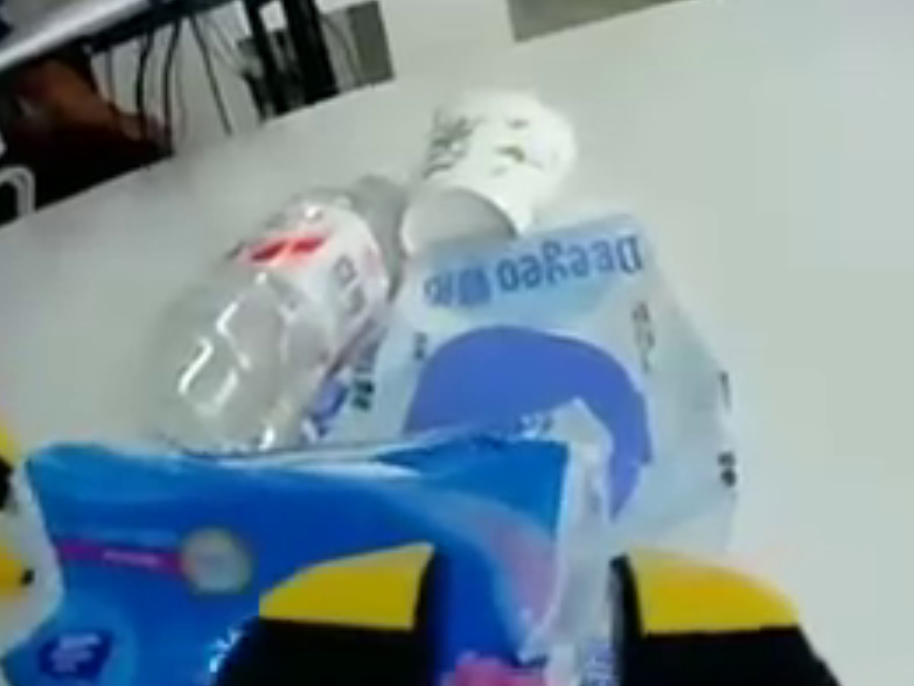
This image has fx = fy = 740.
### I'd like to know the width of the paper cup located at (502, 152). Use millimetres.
56 millimeters

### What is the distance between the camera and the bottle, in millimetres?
251 millimeters

